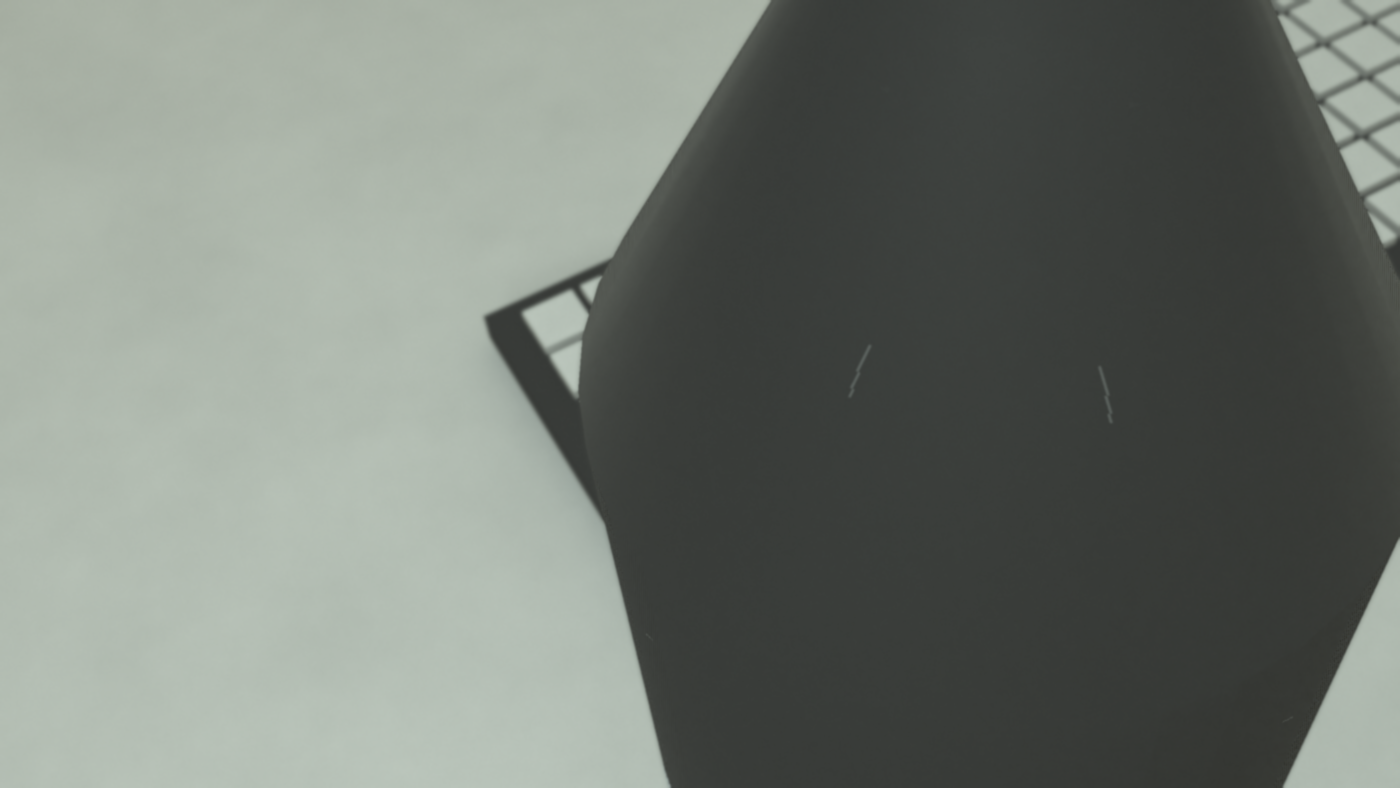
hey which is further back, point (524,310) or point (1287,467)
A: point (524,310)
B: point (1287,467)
A: point (524,310)
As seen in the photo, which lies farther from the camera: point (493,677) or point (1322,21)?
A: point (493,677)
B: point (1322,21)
B: point (1322,21)
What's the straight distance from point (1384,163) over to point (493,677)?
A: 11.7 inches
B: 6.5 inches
A: 11.7 inches
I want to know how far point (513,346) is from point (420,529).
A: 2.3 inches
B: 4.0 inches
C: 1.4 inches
A: 2.3 inches
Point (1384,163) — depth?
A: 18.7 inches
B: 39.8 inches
A: 18.7 inches
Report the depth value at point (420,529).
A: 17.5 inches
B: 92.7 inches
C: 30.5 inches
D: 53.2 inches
A: 17.5 inches
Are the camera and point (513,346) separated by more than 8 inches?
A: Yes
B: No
A: Yes
